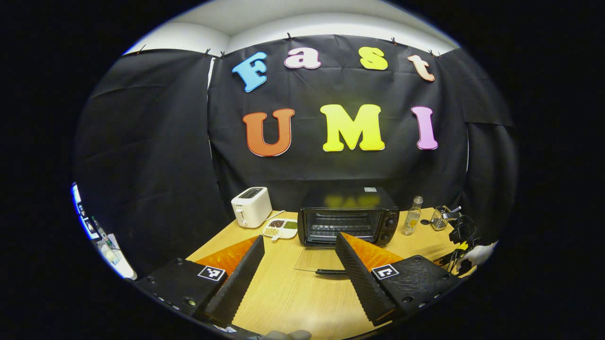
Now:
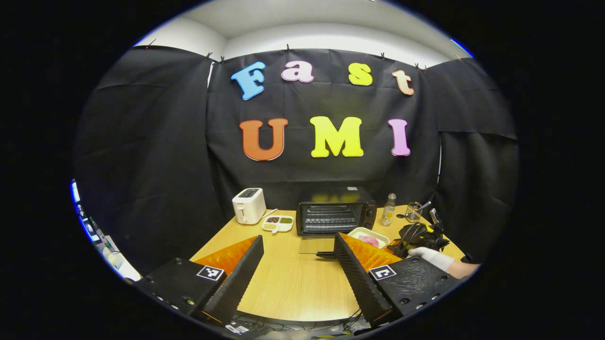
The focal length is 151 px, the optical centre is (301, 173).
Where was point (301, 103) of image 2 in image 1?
[309, 91]
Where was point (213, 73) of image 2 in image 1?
[214, 68]
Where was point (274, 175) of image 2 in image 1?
[281, 172]
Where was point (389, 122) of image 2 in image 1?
[413, 109]
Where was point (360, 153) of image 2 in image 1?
[381, 146]
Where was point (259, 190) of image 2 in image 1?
[263, 189]
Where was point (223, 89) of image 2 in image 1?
[225, 83]
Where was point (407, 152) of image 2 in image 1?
[435, 145]
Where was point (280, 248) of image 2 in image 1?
[281, 258]
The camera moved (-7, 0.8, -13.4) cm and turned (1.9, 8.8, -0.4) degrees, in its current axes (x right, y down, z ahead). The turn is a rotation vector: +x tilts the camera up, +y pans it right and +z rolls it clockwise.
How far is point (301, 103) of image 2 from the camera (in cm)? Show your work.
Match in image 1: (309, 91)
Lens distortion: too large to triangulate
Depth by eye: about 95.4 cm
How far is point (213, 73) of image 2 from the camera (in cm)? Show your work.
Match in image 1: (214, 68)
Lens distortion: too large to triangulate
Depth by eye: about 80.0 cm
